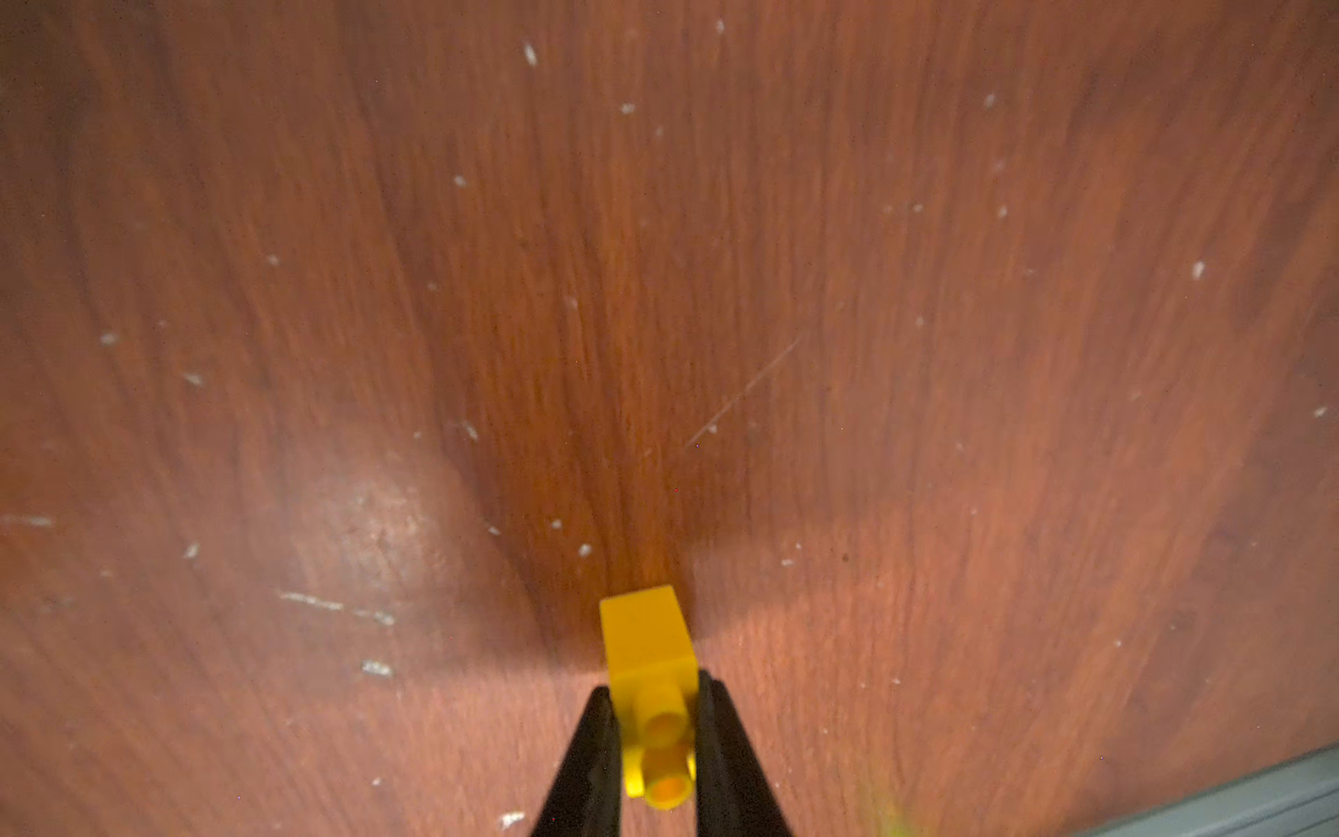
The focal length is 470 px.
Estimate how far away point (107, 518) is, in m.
0.074
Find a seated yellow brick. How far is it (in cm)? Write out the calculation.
Position in the image: (648, 646)
Opposite edges: (613, 705), (697, 693)
Size in pixels = sqrt((697 - 613)^2 + (705 - 693)^2) = 85 px
True size: about 1.4 cm
Distance = focal length * true size / size in pixels = 470 * 1.4 / 85 = 7.7 cm
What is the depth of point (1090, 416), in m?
0.101
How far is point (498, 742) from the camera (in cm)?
10.6
